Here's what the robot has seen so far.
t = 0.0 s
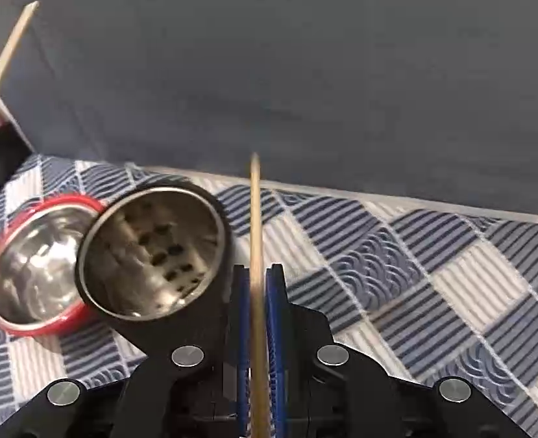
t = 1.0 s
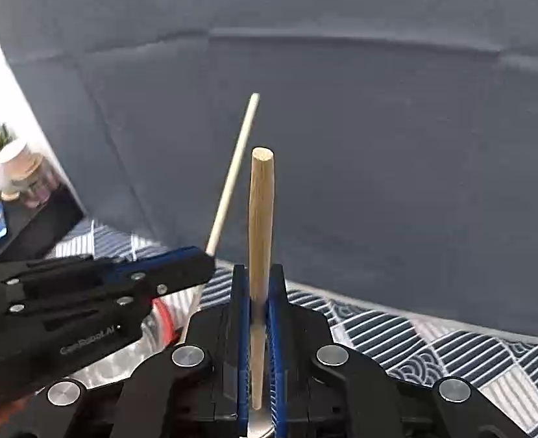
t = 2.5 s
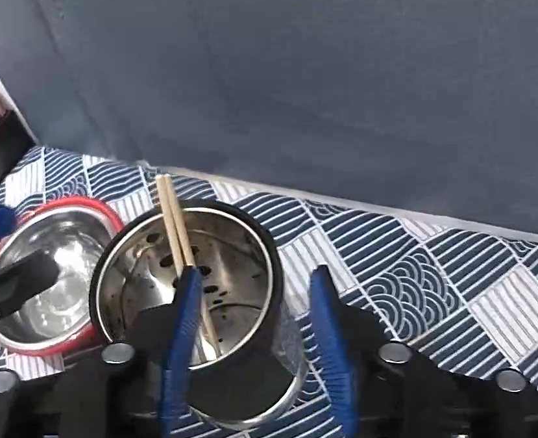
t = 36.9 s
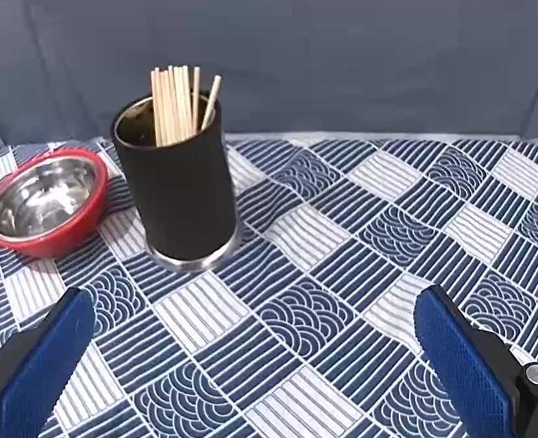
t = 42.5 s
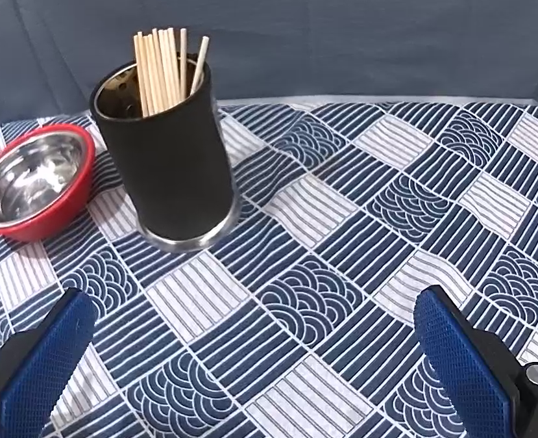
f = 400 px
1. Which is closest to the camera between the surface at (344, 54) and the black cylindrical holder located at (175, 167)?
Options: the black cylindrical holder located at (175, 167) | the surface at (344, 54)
the black cylindrical holder located at (175, 167)
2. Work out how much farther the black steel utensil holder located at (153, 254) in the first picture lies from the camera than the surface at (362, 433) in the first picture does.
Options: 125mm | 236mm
236mm
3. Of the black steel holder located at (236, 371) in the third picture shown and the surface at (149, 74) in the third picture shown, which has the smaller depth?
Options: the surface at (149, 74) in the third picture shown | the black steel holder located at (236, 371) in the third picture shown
the black steel holder located at (236, 371) in the third picture shown
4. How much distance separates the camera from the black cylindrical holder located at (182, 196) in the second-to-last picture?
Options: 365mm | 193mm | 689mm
365mm
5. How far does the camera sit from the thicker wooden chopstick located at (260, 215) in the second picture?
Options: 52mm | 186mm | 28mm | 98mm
98mm
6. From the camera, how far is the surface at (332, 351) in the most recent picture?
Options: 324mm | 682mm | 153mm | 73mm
324mm
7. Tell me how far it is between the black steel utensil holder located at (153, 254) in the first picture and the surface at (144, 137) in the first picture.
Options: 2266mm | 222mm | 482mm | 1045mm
222mm
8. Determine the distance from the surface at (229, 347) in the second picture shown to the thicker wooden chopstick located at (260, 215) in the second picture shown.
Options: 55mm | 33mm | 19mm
33mm
